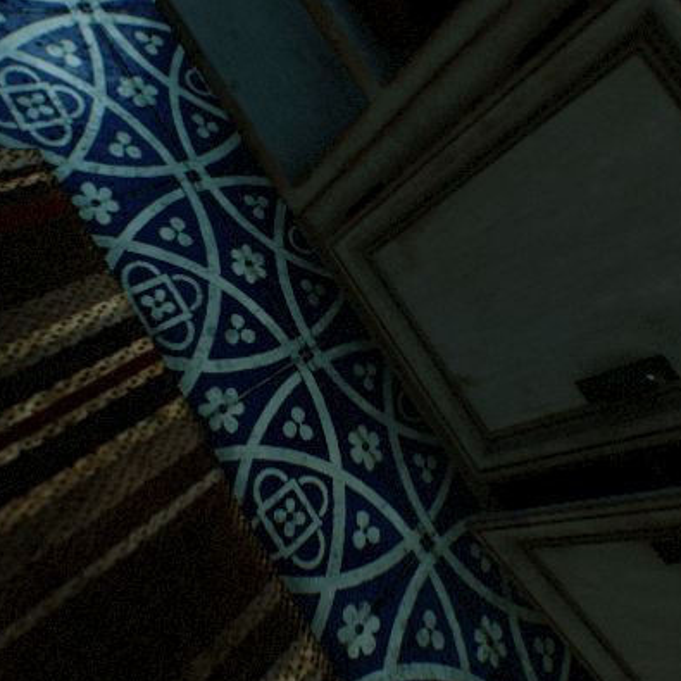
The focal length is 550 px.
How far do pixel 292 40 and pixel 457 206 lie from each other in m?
0.72

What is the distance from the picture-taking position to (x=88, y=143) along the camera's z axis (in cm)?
101

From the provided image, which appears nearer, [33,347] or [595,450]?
[33,347]

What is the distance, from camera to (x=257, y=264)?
1.14 metres

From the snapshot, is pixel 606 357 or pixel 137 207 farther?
pixel 137 207

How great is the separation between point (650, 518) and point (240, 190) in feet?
3.11

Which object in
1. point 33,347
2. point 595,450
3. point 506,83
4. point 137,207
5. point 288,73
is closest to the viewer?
point 506,83

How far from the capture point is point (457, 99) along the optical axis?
82cm

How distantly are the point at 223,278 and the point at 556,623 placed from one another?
0.89 m

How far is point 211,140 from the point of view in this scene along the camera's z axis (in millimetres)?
1185

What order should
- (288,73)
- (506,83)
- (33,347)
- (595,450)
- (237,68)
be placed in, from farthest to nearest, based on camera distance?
(288,73), (237,68), (595,450), (33,347), (506,83)

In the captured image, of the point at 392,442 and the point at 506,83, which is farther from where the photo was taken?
the point at 392,442

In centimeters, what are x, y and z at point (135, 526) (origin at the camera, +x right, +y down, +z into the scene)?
(-30, 26, 81)

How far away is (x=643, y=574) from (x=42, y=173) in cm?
118

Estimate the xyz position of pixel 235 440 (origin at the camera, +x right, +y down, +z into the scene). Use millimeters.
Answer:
(-187, 171, 985)

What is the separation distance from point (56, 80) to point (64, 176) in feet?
0.74

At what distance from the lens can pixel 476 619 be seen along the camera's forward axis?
1.15 meters

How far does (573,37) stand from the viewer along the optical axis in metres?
0.67

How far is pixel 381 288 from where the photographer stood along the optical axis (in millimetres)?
1077

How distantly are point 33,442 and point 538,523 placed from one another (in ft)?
2.60

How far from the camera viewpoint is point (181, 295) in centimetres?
102

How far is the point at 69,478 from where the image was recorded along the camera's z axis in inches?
31.1

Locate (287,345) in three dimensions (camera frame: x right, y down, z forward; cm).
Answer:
(-11, 1, 112)
